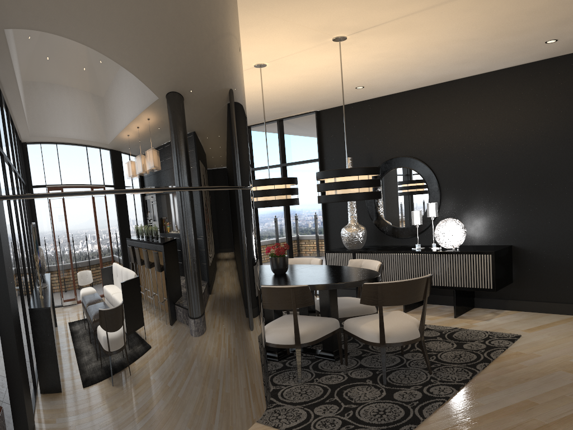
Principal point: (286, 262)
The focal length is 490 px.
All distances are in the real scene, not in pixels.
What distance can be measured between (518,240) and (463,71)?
199 centimetres

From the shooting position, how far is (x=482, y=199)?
5.82 metres

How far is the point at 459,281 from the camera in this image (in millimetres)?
5511

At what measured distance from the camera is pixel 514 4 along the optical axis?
358 cm

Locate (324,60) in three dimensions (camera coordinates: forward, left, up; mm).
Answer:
(4613, -353, 1887)

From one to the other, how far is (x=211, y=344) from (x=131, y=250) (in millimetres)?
284

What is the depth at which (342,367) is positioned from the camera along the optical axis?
422cm

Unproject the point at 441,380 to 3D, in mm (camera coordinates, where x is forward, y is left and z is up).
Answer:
(3754, -1176, -897)

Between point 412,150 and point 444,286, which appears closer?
point 444,286

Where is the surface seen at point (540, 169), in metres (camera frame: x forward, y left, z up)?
(5.37, -2.77, 1.01)

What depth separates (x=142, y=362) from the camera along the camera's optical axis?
984 millimetres

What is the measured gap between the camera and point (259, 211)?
26.9 feet

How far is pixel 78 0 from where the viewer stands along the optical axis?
2.89ft

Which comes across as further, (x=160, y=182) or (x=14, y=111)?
(x=160, y=182)

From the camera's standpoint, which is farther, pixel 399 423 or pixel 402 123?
pixel 402 123

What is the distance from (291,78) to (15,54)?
464cm

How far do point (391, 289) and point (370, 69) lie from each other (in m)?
2.60

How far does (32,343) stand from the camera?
2.90 feet

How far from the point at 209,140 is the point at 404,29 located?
3.44 metres

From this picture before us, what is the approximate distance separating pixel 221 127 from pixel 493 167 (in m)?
5.27

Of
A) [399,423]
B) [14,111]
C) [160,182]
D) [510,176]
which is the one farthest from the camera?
[510,176]

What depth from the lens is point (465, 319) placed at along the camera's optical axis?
5534 millimetres

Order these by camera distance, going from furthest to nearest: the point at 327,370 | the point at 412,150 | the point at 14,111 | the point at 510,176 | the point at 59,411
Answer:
the point at 412,150 > the point at 510,176 > the point at 327,370 > the point at 59,411 > the point at 14,111
